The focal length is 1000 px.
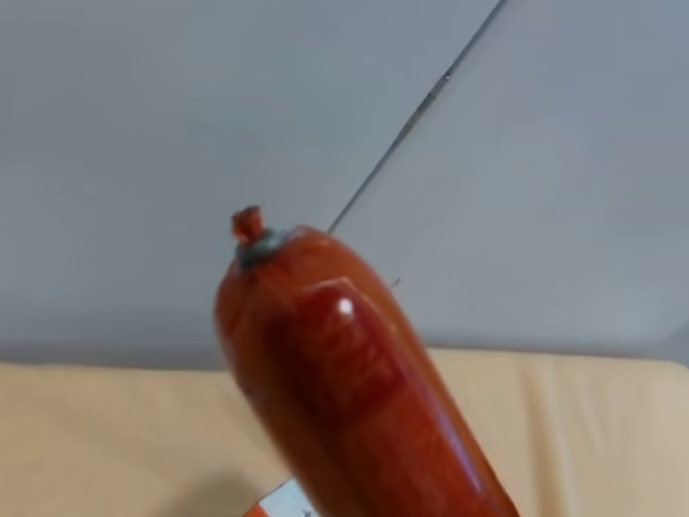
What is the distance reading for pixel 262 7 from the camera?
430 mm

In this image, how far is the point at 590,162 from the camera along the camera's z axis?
2.027 feet

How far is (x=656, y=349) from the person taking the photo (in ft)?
2.892

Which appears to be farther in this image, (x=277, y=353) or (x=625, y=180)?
(x=625, y=180)

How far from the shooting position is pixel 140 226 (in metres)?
0.510

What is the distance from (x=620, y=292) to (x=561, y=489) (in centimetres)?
16.8

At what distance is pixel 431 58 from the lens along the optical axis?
1.618ft

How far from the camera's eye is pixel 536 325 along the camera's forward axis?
76.1 centimetres

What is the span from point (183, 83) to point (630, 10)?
235 mm

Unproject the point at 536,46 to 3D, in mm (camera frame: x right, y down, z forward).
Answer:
(97, -108, 517)

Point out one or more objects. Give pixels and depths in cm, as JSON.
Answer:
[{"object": "stick", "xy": [376, 419], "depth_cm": 14.7}]

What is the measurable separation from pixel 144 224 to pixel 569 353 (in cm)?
43.0

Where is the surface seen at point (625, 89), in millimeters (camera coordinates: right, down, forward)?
(157, -94, 572)

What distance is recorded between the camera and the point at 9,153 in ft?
1.443

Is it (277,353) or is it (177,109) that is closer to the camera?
(277,353)

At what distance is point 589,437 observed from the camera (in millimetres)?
741

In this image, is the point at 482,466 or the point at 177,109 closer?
the point at 482,466

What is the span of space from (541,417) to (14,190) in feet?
1.387
